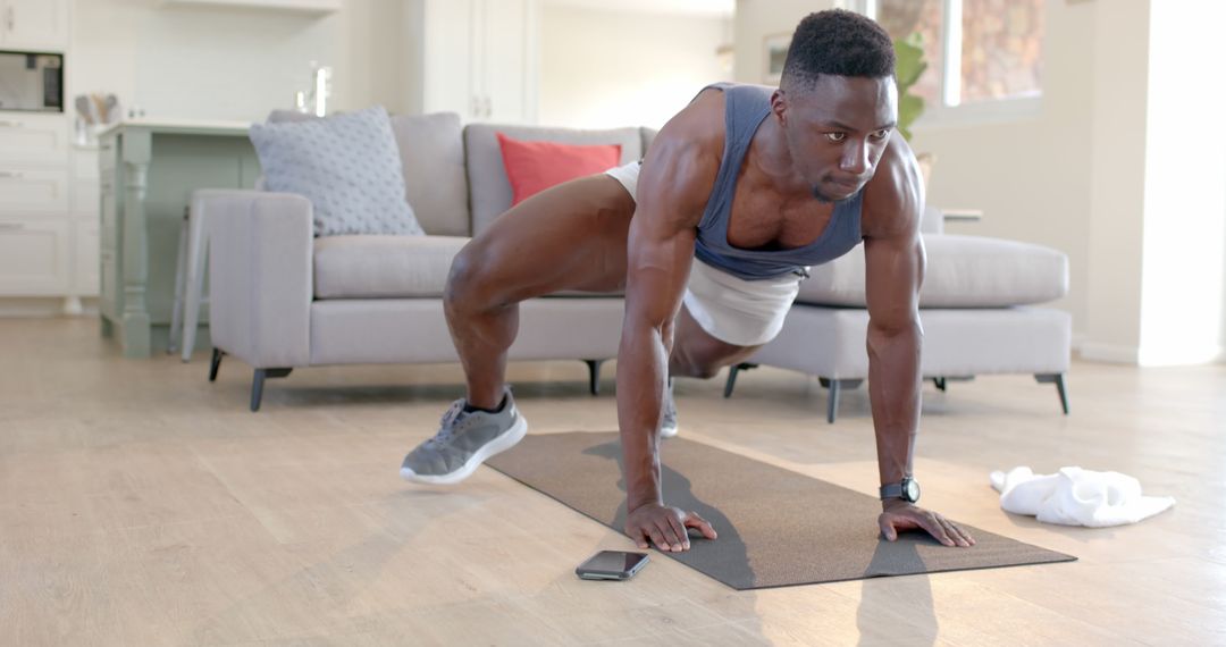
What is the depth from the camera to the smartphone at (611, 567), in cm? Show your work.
Edge pixels: (579, 564), (644, 566)
Real span across the view ≈ 9.1 cm
Span in pixels = √((644 - 579)² + (566 - 564)²) = 65 px
Focal length ≈ 1290 px
Distance = focal length × real span / span in pixels = 1290 × 9.1 / 65 = 180.6 cm
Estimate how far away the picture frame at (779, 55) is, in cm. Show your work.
Edge pixels: (781, 33), (768, 83)
Real span across the view ≈ 31.5 cm
Span in pixels = √((781 - 768)² + (83 - 33)²) = 52 px
Distance = focal length × real span / span in pixels = 1290 × 31.5 / 52 = 781.4 cm
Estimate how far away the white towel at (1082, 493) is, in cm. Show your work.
Edge pixels: (992, 487), (1175, 502)
Real span across the view ≈ 32.0 cm
Span in pixels = √((1175 - 992)² + (502 - 487)²) = 184 px
Distance = focal length × real span / span in pixels = 1290 × 32.0 / 184 = 224.3 cm
